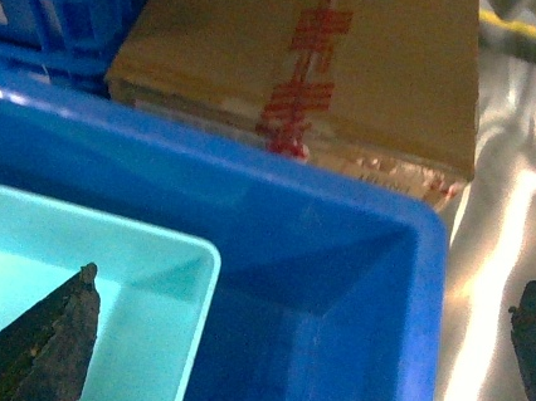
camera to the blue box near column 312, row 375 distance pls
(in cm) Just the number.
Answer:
36.2
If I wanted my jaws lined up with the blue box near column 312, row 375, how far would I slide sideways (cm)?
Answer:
2.5 to the right
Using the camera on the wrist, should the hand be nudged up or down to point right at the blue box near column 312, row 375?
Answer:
down
